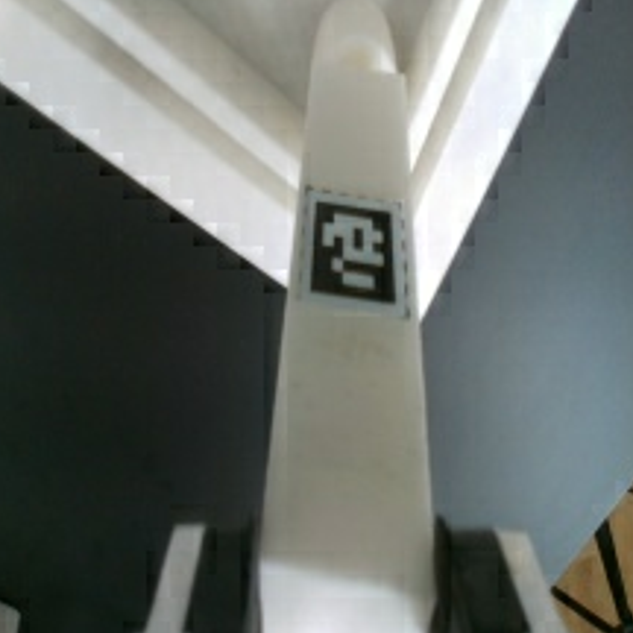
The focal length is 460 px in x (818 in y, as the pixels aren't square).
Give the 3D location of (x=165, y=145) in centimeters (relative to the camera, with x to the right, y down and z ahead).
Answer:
(-5.7, -3.7, 17.5)

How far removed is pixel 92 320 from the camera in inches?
9.46

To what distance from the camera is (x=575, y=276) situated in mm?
228

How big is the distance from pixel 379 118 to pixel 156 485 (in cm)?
22.2

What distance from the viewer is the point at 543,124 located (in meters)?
0.200

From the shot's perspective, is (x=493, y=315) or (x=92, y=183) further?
(x=493, y=315)

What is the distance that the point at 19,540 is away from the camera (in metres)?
0.309

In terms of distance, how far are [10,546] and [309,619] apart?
0.317m

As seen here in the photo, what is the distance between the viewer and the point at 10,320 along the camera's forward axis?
241 millimetres

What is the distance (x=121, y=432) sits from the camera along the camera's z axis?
27.0cm

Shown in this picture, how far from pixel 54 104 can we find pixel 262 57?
0.260 ft

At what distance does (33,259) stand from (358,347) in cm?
20.2

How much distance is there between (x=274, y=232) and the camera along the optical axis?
0.621ft

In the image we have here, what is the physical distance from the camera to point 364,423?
8.4cm

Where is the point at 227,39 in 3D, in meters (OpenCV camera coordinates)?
(-0.037, -0.065, 0.193)

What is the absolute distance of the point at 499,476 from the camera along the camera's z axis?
0.282 metres

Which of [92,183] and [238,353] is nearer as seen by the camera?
[92,183]

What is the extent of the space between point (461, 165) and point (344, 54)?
0.051 metres

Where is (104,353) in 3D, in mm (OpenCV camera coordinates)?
(-114, 11, 248)

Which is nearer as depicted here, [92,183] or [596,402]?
[92,183]

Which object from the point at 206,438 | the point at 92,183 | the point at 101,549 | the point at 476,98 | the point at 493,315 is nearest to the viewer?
the point at 476,98

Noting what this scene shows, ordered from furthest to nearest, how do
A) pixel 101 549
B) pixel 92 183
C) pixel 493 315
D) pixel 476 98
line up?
pixel 101 549 → pixel 493 315 → pixel 92 183 → pixel 476 98

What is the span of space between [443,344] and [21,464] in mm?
252
